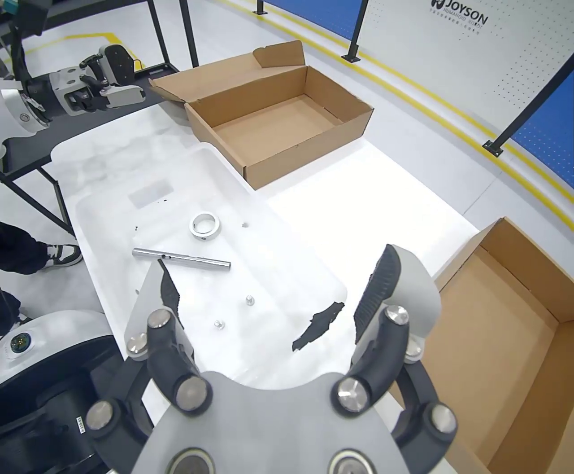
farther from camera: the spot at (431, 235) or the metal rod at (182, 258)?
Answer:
spot at (431, 235)
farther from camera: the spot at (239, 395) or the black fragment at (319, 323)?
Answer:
black fragment at (319, 323)
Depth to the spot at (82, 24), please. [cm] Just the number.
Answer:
181.7
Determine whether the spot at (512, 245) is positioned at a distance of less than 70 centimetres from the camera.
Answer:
Yes
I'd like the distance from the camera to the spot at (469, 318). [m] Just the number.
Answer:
0.305
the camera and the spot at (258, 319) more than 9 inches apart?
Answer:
Yes
